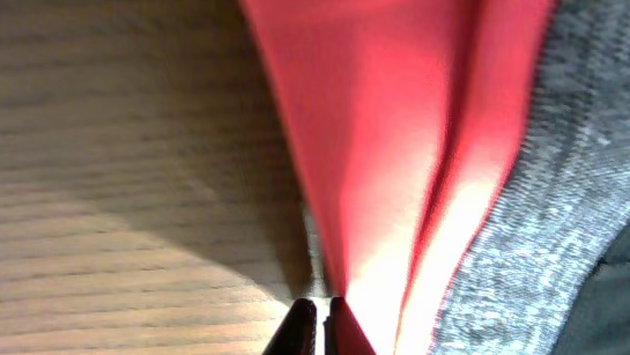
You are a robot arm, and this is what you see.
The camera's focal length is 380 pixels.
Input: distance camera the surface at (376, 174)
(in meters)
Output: Roughly 0.07 m.
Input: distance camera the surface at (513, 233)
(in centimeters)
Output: Somewhere near 8 cm.
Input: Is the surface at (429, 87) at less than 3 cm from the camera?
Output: No
